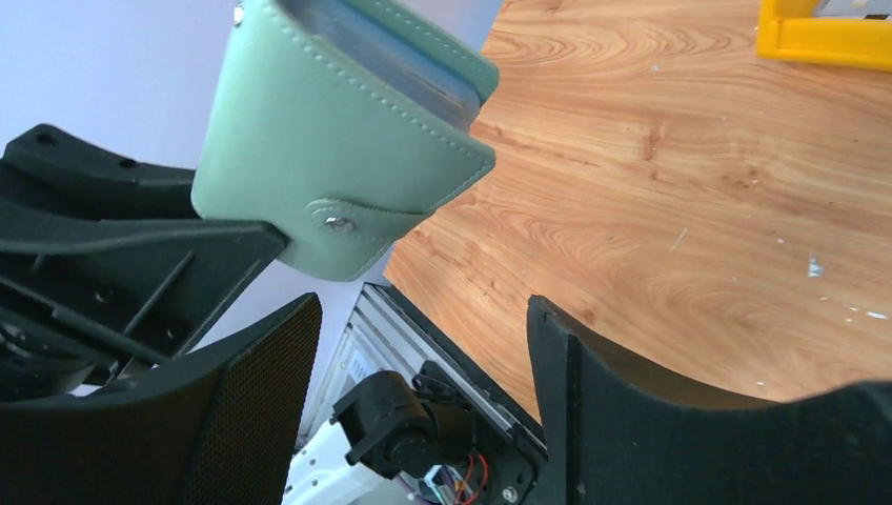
Operator: what's the side-to-side gap from the fingers to the holder located at (336, 147)
Options: left 25 mm | right 25 mm
Robot: left 25 mm
Operator: Along the approach direction, how far is the holder located at (336, 147) past the fingertips?
Options: 4 mm | 7 mm | 26 mm | 14 mm
Robot: 26 mm
